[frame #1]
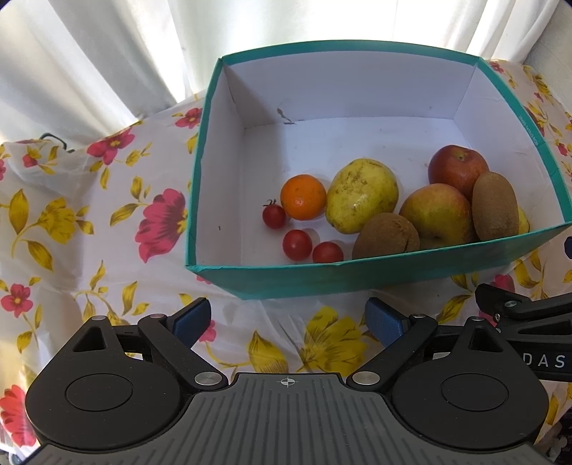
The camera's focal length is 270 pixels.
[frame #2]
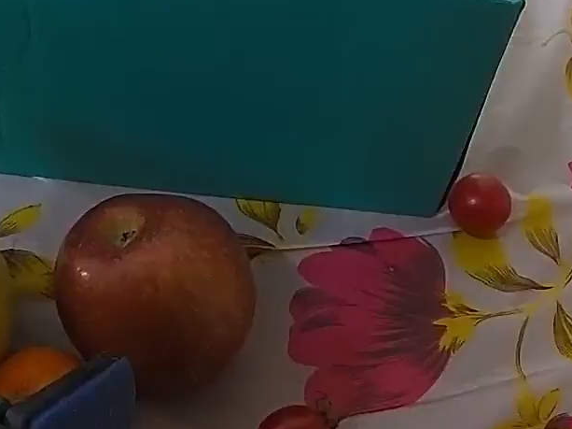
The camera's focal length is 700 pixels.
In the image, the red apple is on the left.
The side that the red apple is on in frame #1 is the right.
